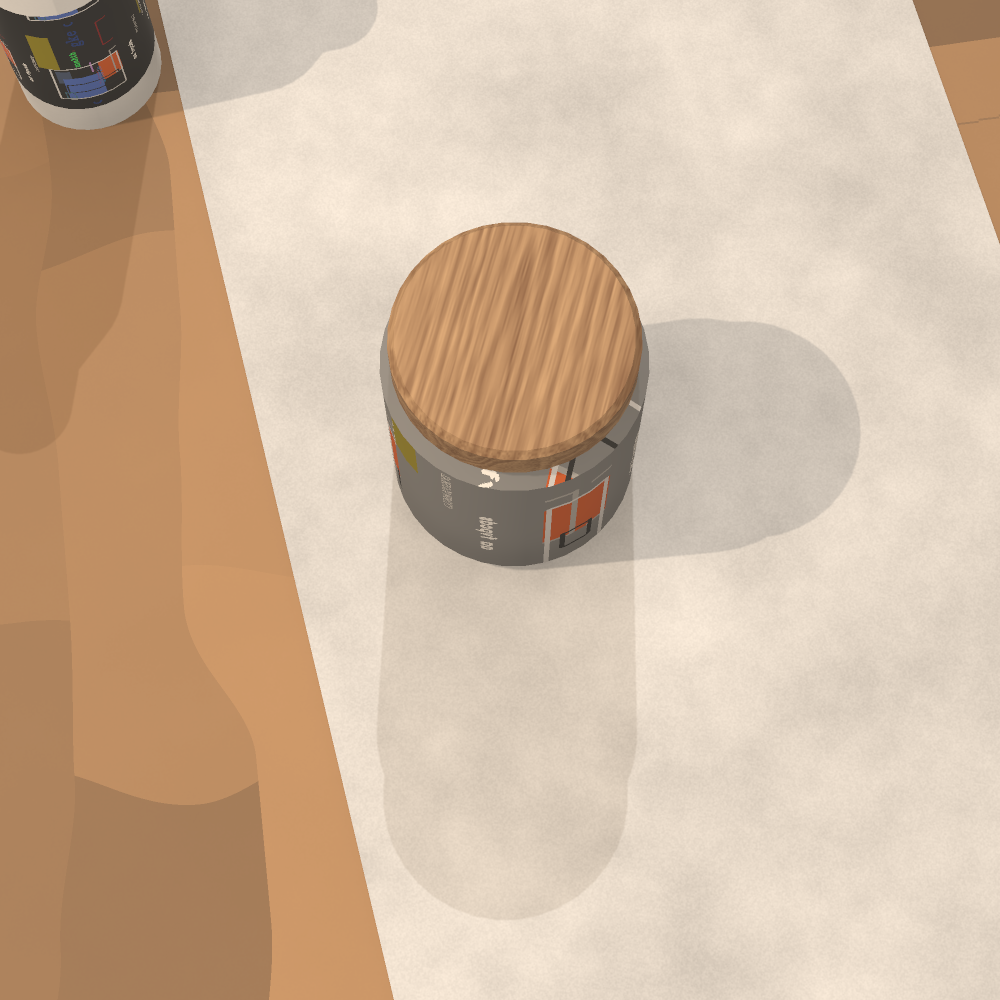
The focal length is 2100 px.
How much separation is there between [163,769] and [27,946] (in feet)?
0.22

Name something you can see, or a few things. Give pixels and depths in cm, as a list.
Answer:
- jar [514,392]: 57.8 cm

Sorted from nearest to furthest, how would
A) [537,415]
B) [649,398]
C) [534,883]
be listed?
[537,415]
[534,883]
[649,398]

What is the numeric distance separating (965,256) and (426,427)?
0.737 feet

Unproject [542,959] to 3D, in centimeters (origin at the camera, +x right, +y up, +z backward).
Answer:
(1.3, -13.9, -63.5)

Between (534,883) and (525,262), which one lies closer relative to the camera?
(525,262)

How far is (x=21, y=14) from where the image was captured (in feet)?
2.12

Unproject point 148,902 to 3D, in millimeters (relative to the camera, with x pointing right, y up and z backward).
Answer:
(-107, -123, -641)

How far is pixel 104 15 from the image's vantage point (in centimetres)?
66.0

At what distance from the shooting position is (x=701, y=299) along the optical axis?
699 mm

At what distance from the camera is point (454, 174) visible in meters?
0.71

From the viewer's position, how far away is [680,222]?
707 millimetres

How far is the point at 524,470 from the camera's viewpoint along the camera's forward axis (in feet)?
1.91

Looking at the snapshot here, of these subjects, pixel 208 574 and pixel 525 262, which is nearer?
pixel 525 262

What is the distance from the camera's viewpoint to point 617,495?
65.1cm

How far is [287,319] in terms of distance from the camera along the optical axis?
2.287 feet

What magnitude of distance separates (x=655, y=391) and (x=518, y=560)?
0.252 feet

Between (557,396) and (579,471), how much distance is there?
25 millimetres
